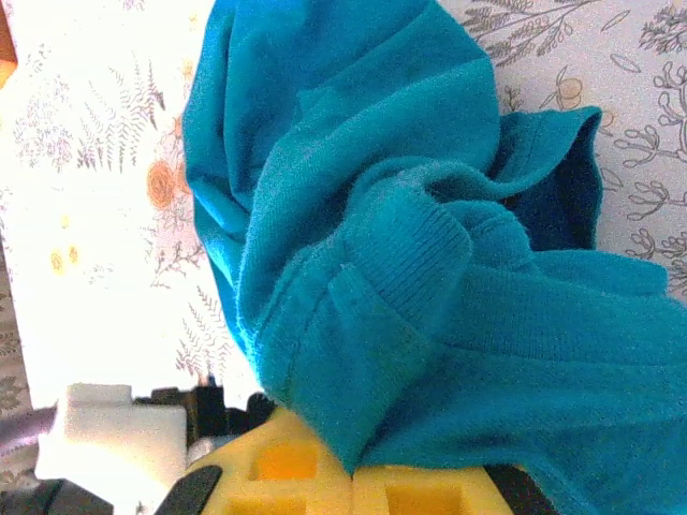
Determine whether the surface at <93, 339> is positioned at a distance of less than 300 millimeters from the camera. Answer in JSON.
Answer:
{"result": false}
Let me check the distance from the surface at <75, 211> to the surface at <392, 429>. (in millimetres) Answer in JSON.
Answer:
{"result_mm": 470}
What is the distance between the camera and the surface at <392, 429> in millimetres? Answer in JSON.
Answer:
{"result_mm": 73}
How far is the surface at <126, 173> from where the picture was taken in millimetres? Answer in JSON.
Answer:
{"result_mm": 377}
